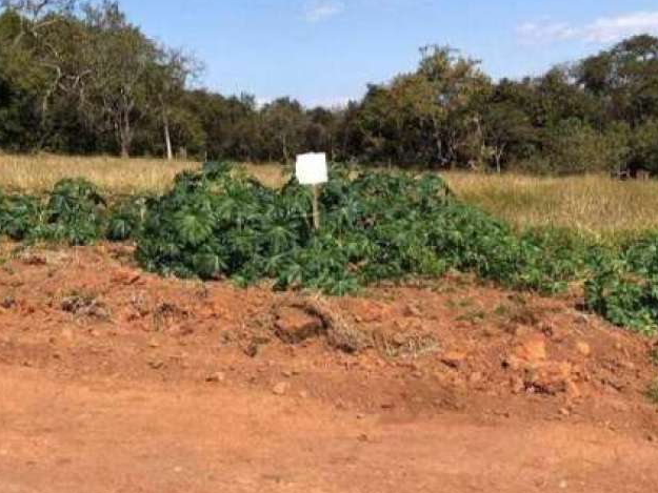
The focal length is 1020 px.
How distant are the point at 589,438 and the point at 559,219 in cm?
654

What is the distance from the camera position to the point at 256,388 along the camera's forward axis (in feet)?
18.6

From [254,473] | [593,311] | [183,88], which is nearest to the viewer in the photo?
[254,473]

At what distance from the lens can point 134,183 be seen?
14733mm

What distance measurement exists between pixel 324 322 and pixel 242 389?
2.56 feet

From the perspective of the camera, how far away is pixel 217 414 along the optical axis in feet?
17.4

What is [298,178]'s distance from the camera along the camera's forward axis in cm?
789

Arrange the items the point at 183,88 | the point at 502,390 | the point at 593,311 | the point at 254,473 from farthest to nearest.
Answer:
the point at 183,88 → the point at 593,311 → the point at 502,390 → the point at 254,473

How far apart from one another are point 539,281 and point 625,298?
0.92 metres

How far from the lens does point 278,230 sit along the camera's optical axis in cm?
774

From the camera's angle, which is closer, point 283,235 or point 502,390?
point 502,390

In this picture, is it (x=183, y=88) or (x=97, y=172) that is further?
(x=183, y=88)

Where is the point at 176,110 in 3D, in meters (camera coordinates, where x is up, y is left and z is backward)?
(7.18, 8.07, -53.92)

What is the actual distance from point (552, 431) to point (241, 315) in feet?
7.41

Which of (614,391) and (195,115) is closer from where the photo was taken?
(614,391)

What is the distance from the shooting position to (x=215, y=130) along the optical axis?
59858 mm

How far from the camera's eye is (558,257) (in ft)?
27.0

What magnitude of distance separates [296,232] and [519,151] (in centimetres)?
3982

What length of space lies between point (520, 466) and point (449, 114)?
1784 inches

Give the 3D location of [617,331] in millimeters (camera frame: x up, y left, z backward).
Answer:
(-527, -1784, -6300)

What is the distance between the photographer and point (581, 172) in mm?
32790

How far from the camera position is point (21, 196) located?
1077 centimetres

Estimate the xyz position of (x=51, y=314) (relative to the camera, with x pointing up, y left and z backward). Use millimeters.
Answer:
(-458, 1858, -6821)
